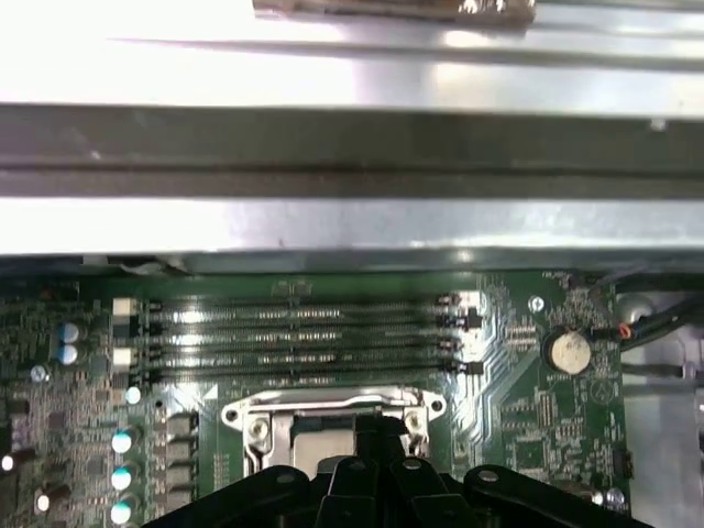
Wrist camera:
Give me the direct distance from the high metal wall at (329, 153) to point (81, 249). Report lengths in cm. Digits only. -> 3.3
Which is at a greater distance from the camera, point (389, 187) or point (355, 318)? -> point (355, 318)
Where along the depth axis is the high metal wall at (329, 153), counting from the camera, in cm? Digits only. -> 5.6
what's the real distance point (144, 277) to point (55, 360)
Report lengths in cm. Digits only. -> 5.3
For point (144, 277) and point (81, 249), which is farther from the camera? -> point (144, 277)
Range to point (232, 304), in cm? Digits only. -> 19.8
